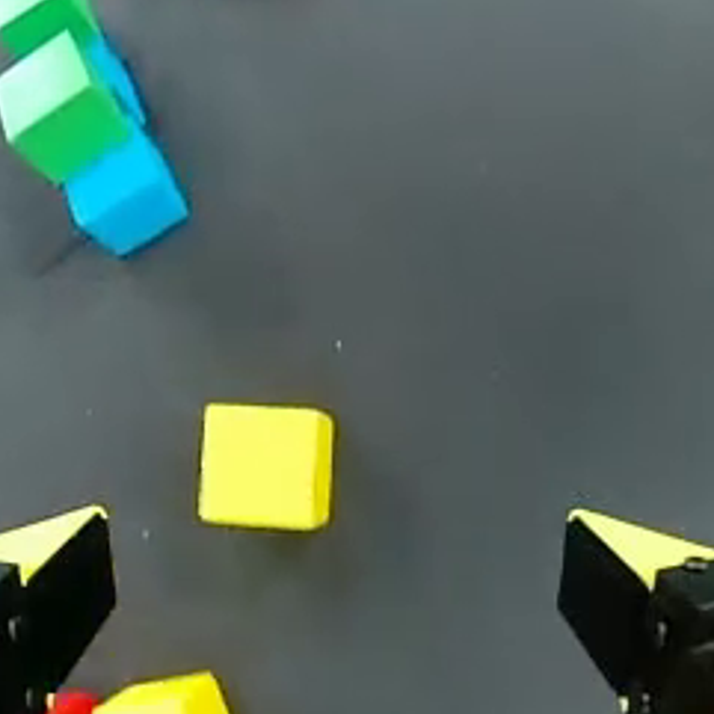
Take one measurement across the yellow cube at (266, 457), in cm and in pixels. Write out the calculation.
Actual span ≈ 3.1 cm
Endpoints: (263, 525), (270, 407)
Span in the image = √((270 − 263)² + (525 − 407)²) = 118 px
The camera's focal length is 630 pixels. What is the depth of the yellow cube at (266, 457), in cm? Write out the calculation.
Distance = focal length × actual span ÷ span in the image = 630 × 3.1 ÷ 118 = 16.6 cm
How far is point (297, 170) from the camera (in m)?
0.210
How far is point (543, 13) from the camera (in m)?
0.216
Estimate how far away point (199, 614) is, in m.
0.172
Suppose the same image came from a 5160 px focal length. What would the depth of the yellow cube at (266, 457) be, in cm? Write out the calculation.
Distance = focal length × actual span ÷ span in the image = 5160 × 3.1 ÷ 118 = 135.6 cm
